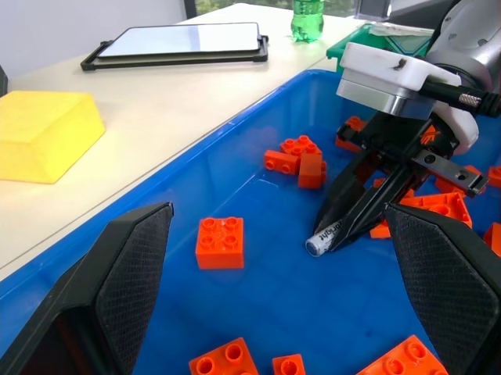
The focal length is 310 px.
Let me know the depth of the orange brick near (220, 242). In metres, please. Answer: It's roughly 0.21 metres from the lens.
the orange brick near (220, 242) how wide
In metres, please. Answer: roughly 0.03 metres
